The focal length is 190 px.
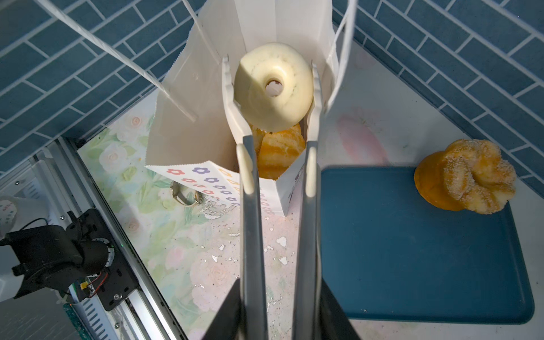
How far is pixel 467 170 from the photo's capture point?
31.9cm

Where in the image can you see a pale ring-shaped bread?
(274, 88)

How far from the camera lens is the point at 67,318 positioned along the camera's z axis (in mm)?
379

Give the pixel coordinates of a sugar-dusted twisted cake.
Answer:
(467, 177)

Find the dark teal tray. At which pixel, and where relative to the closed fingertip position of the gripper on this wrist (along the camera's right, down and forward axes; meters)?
[411, 250], offset (0.266, 0.082, 0.282)

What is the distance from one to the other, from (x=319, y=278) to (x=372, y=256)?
1.203 feet

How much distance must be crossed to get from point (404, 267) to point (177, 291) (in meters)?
0.46

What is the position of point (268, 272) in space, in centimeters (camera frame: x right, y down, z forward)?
(-1.6, 17.9, 38.8)

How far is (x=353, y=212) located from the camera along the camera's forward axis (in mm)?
400

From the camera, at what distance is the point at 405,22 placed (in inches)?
16.28

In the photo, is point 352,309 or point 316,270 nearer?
point 316,270

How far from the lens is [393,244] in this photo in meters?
0.38

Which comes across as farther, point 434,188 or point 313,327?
point 434,188

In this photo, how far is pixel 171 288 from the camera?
0.39 m

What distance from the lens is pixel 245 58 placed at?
14.0 cm

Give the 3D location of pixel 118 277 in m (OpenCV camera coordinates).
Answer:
(-0.323, 0.190, 0.390)

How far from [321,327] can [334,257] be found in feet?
1.11

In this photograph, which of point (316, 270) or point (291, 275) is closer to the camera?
point (316, 270)

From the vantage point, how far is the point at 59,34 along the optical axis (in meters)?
0.36

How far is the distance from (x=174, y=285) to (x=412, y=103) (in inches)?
25.83
